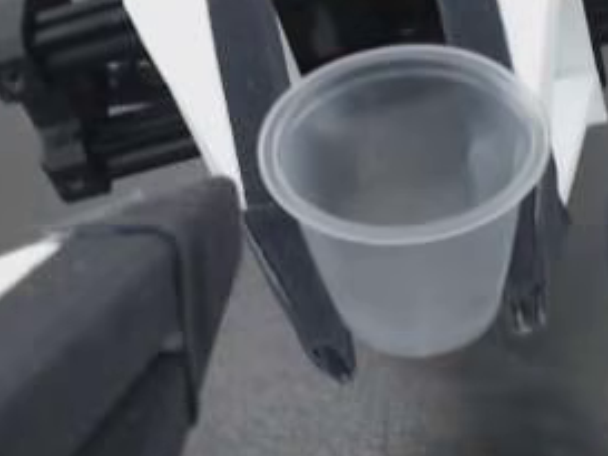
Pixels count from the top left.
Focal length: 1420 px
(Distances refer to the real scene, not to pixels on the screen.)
distance the spot at pixel (x=76, y=87) and the spot at pixel (x=59, y=23)
Answer:
1.5 centimetres
How far apart are the cup located at (x=408, y=190) and the spot at pixel (x=212, y=132) in real space, point to point?
Answer:
4.9 centimetres
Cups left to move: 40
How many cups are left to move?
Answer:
There are 40 cups left to move.
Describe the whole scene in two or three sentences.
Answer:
A translucent plastic cup with a round rim sits between the dark fingers of a gripper. White and black parts of the equipment are visible around it, and a plain grey surface lies below.
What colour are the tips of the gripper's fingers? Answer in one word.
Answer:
Black
Figure out whether the spot at pixel (x=479, y=381) or the spot at pixel (x=479, y=159) is nearer the camera.
Answer:
the spot at pixel (x=479, y=159)
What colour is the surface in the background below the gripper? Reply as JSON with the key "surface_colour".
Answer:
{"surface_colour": "grey"}
Work out how much farther the spot at pixel (x=212, y=132) lies from the camera than the cup located at (x=408, y=190) does.
Answer:
3.6 centimetres
